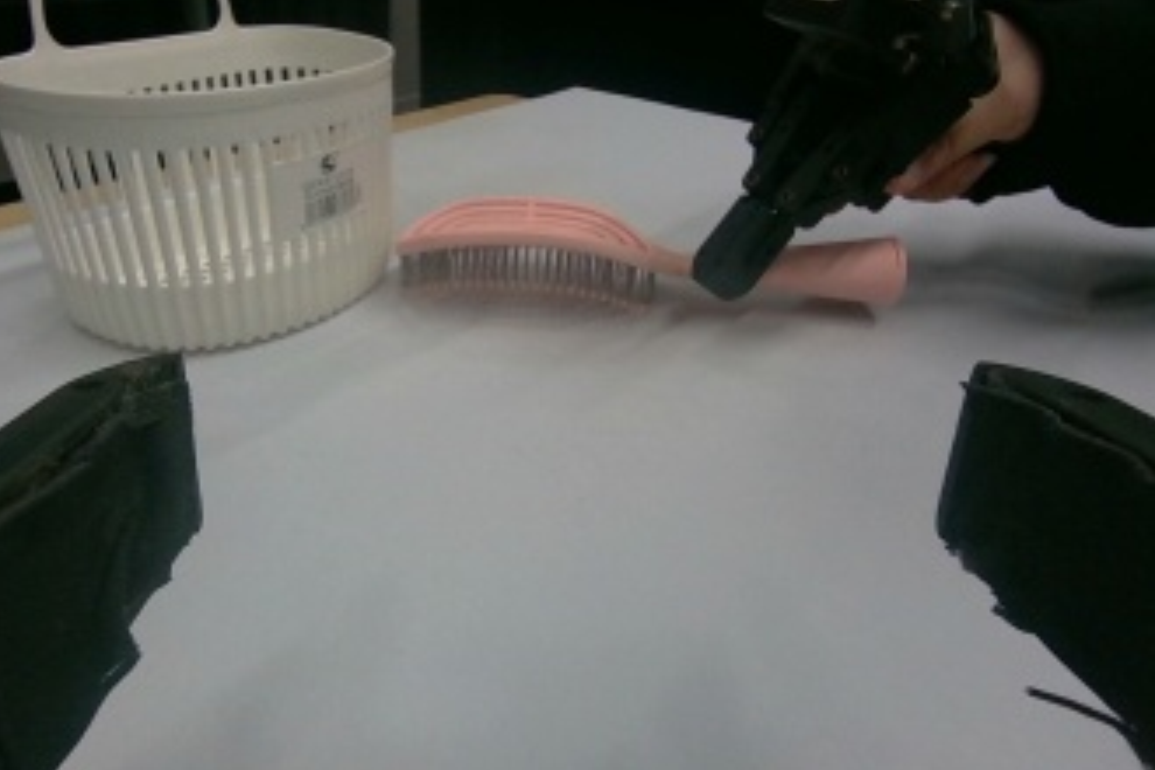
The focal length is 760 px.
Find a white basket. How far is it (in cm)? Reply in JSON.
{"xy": [197, 183], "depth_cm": 26.3}
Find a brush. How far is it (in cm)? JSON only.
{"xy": [579, 253], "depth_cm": 34.1}
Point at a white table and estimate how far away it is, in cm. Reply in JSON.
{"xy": [544, 551], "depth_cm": 21.7}
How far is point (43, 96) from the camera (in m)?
0.244
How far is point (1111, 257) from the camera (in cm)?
42.1
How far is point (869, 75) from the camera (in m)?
0.287
